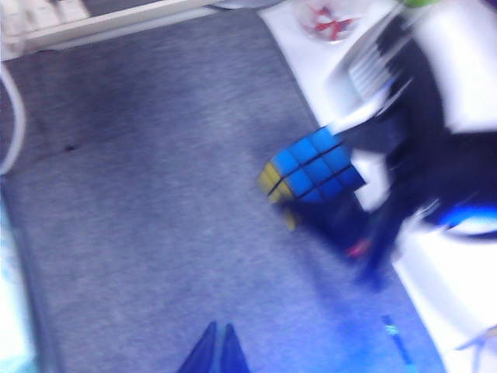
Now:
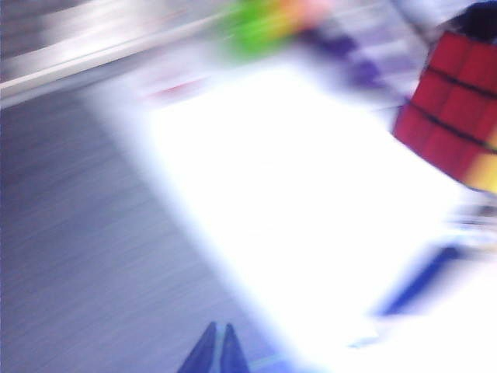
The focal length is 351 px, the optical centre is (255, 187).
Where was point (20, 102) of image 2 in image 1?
[189, 18]
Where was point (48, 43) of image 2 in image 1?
out of view
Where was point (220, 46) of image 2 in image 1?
out of view
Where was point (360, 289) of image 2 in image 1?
out of view
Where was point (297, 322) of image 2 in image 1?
[419, 303]
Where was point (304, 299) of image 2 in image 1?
[432, 281]
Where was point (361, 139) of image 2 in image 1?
out of view
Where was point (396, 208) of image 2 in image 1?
out of view
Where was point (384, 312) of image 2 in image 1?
out of view
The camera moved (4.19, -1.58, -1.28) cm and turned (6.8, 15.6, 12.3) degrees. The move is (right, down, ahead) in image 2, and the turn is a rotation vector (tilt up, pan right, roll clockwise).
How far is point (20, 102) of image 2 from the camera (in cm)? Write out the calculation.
Same point in image 1: (189, 18)
Lens distortion: small
With the camera's turn undone = (189, 18) rotated by (-6.8, -15.6, -12.3) degrees = (55, 81)
Parallax in x = 55 − 20 = 35 px
Pixels from centre = 55 − 255 = -200 px
Depth = (focal length × move right − pixels from centre × move ahead) ÷ parallax = (351 × 4.19 − (-200) × (-1.28)) ÷ 35 = (1470.69 − 256) ÷ 35 = 1214.69 ÷ 35 = 34.7 cm
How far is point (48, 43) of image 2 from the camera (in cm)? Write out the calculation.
Same point in image 1: out of view, so can't triangulate
Depth ≈ 36.8 cm
